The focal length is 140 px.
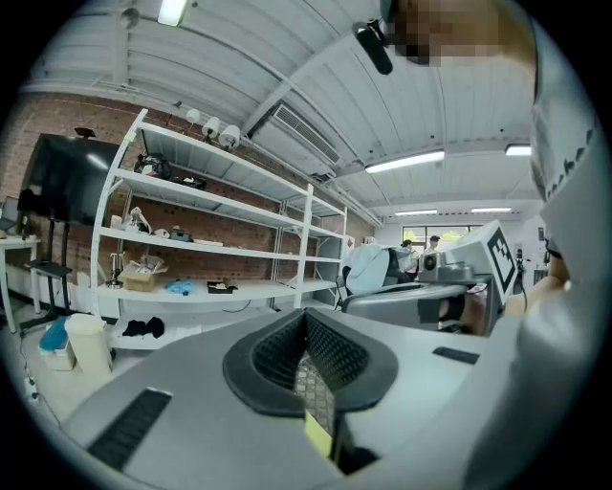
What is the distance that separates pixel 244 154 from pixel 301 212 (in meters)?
1.371

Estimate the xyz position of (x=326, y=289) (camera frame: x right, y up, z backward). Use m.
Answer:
(0.451, -0.948, -2.608)

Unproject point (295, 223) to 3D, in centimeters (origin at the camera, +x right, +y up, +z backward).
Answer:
(-9.0, 18.8, -169.3)

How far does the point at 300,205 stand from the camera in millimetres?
2408

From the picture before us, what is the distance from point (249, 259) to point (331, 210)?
59.85 inches

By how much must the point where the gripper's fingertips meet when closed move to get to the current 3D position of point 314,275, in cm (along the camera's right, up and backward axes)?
(22.5, -67.3, -274.3)

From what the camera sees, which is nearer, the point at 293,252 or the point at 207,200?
the point at 207,200

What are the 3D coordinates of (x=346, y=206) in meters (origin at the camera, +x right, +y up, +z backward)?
(1.208, 0.908, -3.805)

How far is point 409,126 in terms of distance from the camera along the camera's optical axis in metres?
1.386

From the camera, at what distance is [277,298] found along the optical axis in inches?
86.22

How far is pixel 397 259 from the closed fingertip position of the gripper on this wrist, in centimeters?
100.5

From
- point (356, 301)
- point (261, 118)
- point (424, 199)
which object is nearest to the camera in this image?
point (356, 301)

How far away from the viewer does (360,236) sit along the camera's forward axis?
4.550 metres

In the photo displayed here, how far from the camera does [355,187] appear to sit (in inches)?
133.19

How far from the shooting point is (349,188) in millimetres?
3498

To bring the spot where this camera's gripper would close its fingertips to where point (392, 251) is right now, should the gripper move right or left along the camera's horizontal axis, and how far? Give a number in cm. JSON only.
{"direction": "right", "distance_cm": 59.9}

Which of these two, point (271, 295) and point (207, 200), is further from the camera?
point (271, 295)

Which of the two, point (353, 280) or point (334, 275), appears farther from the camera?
point (334, 275)

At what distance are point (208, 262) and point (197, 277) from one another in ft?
0.726

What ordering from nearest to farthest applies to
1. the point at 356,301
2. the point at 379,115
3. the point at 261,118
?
the point at 356,301
the point at 379,115
the point at 261,118

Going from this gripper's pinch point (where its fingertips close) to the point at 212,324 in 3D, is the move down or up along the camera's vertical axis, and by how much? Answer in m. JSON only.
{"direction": "down", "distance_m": 0.835}

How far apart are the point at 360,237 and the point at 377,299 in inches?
192.60

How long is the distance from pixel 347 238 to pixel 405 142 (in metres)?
1.927

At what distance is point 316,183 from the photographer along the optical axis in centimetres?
278.2

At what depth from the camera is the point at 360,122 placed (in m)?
1.575

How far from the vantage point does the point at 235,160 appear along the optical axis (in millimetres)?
1159

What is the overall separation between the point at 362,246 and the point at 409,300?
98.0 centimetres
